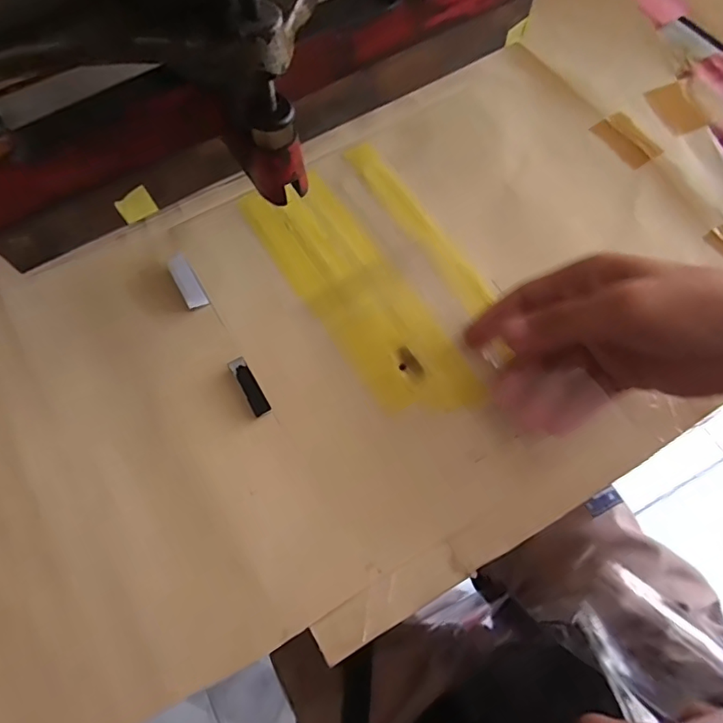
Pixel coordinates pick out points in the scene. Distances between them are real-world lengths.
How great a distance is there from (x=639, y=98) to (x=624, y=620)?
396 mm

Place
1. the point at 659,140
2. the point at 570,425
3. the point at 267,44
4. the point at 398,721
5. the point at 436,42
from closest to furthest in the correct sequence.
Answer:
the point at 267,44, the point at 570,425, the point at 436,42, the point at 659,140, the point at 398,721

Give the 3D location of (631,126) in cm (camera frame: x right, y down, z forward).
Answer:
(19.6, -17.0, 38.0)

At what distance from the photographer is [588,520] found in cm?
41.8

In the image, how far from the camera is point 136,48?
0.216 metres

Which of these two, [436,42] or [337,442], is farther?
[436,42]

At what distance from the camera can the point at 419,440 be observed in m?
0.285

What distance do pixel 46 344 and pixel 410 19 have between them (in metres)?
0.292

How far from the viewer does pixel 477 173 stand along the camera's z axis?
0.363 meters

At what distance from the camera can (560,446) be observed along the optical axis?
27.1 centimetres

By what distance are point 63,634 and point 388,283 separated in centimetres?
25.4

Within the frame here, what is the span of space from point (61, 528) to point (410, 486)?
182 millimetres

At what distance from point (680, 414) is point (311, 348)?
0.215 metres

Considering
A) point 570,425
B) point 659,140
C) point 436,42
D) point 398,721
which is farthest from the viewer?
point 398,721

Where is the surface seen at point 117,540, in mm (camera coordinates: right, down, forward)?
(-124, 90, 265)

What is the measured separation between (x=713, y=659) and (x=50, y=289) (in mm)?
530

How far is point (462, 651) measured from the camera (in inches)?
18.16

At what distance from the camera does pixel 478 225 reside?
347 millimetres

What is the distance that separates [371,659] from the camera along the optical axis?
48.8 centimetres

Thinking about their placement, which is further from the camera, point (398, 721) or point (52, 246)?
point (398, 721)

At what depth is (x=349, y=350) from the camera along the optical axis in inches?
12.29

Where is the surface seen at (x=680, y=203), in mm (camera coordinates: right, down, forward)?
(213, -106, 350)

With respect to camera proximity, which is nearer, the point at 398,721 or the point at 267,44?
the point at 267,44
